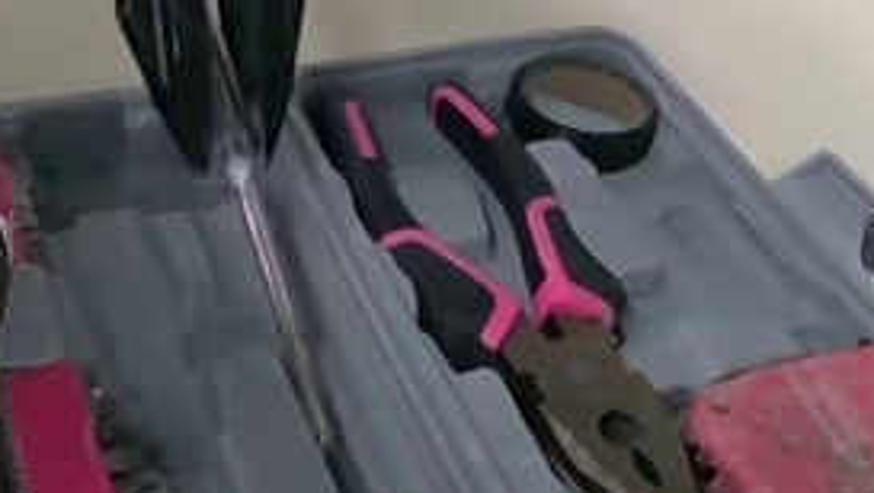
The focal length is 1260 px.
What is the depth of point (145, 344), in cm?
28.9
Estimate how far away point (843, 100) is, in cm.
40.9
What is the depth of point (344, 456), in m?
0.262
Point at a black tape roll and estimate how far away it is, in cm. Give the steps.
Position in the image: (581, 100)
Endpoints: (512, 80), (654, 138)
Apparent size = sqrt((654 - 512)^2 + (138 - 80)^2) = 153 px
Real size: about 4.3 cm
Distance = focal length * real size / apparent size = 1260 * 4.3 / 153 = 35.4 cm
